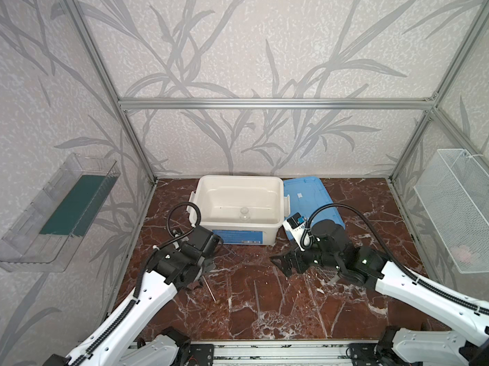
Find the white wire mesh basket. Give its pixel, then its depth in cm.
(481, 228), 64.2 cm
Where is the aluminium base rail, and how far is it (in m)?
(329, 359), 0.786 m
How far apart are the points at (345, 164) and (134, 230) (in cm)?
101.5
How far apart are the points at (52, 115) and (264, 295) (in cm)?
82.8
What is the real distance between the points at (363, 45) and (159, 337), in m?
1.060
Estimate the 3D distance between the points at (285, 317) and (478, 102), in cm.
92.4
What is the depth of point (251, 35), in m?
0.811
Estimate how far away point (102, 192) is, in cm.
70.9
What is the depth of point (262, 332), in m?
0.801
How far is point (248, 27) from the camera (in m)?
0.792
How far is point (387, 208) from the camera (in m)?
1.127
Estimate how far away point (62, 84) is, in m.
0.723
